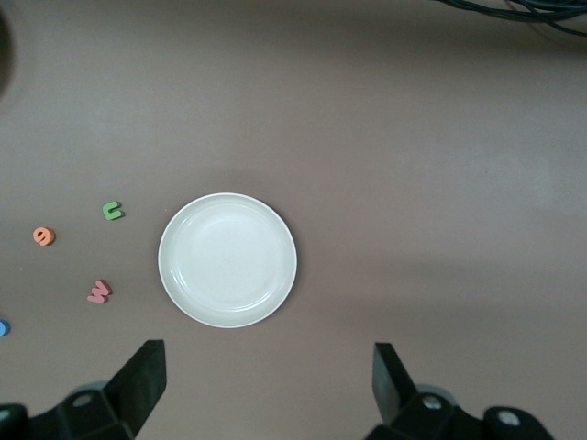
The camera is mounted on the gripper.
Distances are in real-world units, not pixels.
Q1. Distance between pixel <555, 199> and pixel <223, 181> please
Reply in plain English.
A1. The actual distance between pixel <555, 199> and pixel <223, 181> is close to 50.0 cm.

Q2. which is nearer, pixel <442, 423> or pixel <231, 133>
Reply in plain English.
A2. Between pixel <231, 133> and pixel <442, 423>, the nearer to the camera turns out to be pixel <442, 423>.

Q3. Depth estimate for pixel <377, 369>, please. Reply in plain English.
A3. Pixel <377, 369> is at a depth of 14.2 cm.

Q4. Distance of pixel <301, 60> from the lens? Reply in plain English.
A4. From the viewpoint of this photo, pixel <301, 60> is 50.7 cm away.

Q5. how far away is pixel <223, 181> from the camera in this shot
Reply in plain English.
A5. The depth of pixel <223, 181> is 52.3 cm.

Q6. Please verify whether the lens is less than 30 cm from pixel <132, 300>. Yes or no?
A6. No

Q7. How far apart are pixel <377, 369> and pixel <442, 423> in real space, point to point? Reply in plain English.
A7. The Euclidean distance from pixel <377, 369> to pixel <442, 423> measures 4.7 cm.

